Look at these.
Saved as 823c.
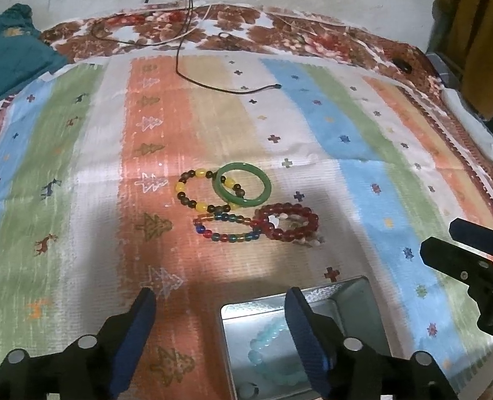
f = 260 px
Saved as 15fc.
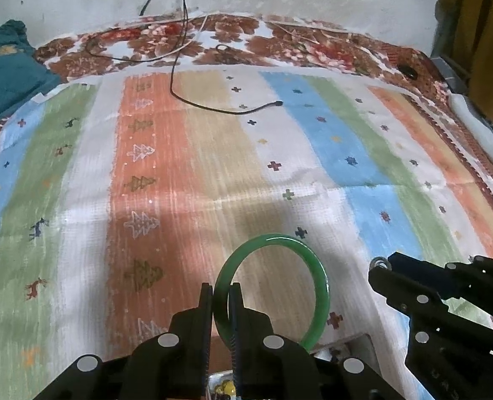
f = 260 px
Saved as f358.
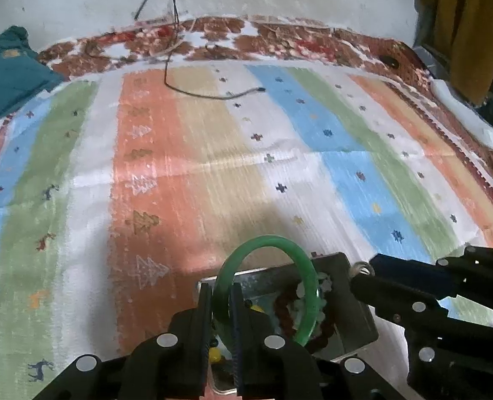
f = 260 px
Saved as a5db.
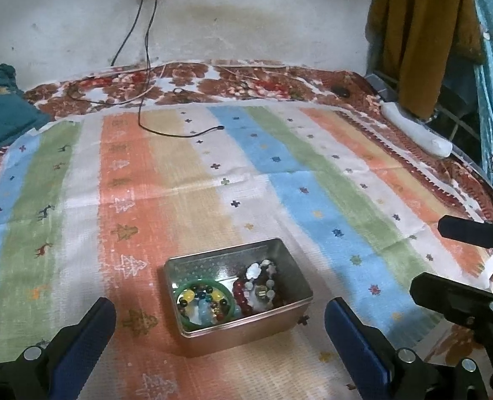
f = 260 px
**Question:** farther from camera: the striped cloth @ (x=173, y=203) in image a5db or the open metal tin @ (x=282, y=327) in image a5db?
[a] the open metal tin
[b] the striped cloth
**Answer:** b

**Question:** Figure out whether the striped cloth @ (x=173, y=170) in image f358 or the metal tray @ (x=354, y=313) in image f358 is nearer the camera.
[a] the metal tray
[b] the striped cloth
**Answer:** a

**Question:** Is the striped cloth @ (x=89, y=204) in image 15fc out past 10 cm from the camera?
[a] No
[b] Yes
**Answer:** b

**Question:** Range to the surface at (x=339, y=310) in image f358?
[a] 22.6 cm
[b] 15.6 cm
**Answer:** a

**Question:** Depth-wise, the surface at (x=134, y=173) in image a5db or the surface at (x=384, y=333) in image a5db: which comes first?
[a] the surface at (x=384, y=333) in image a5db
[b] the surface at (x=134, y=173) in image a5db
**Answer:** a

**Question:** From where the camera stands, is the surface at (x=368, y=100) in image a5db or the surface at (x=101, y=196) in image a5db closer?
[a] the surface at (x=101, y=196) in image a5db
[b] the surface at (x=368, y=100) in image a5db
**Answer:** a

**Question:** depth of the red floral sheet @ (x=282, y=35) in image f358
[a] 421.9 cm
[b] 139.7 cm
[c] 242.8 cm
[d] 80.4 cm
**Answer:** d

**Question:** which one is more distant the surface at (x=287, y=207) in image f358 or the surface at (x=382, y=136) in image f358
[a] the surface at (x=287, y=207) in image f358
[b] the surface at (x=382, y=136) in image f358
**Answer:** b

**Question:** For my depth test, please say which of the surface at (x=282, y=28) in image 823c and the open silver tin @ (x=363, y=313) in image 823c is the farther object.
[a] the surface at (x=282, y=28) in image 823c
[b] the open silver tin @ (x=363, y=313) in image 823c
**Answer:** a

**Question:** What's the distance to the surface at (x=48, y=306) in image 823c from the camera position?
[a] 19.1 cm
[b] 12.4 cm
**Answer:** a

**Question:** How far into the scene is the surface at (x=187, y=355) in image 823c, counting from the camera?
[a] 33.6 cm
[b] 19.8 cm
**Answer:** b

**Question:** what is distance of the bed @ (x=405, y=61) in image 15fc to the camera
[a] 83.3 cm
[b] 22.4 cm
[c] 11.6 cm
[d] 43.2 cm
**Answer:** a

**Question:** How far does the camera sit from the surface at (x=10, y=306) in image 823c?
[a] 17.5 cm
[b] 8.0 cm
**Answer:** a

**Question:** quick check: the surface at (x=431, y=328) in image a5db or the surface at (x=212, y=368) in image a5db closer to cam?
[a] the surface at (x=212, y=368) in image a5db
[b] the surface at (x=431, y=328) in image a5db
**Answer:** a

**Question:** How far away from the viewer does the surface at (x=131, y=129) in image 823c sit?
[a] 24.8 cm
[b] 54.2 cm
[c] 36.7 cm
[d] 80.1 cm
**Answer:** c

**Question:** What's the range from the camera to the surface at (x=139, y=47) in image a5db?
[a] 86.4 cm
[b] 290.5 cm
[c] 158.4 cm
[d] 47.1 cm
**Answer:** a

